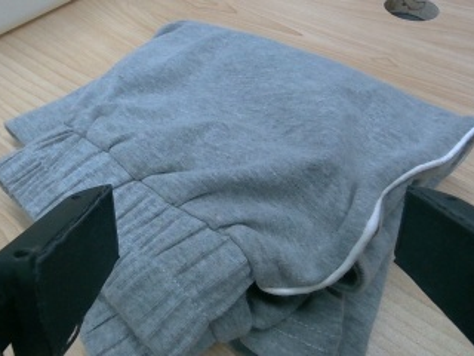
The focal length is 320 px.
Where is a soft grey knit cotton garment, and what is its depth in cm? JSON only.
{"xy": [259, 150], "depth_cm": 14.5}
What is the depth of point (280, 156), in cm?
13.6
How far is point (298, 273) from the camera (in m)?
0.113
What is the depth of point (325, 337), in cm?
12.7
